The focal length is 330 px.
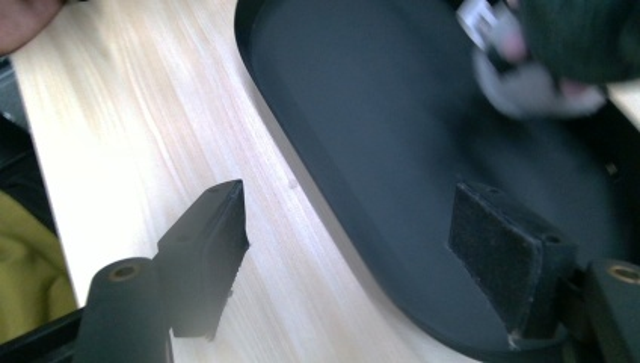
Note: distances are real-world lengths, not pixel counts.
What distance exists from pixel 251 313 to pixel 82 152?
16.5 centimetres

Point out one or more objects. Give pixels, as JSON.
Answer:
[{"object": "blurred plush", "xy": [545, 52]}]

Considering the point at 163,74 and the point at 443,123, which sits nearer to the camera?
the point at 443,123

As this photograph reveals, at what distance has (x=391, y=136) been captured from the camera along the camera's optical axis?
0.205 metres

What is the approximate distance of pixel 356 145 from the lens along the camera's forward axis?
20.6 centimetres

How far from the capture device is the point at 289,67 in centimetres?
22.7

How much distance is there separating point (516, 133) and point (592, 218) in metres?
0.061

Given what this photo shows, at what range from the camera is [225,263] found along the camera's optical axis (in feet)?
0.282

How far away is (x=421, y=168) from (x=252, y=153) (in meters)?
0.107

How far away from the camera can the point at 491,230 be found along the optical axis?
83mm

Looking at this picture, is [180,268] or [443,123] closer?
[180,268]

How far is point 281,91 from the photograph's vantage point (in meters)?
0.222

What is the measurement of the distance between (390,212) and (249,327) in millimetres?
104

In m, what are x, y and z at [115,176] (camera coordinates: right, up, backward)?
(-0.137, 0.004, -0.220)

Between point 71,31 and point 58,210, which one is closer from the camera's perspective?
point 58,210

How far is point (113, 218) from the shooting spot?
0.694ft

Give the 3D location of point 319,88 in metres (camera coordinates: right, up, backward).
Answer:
(0.000, 0.063, -0.220)

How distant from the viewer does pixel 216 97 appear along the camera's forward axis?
228 millimetres
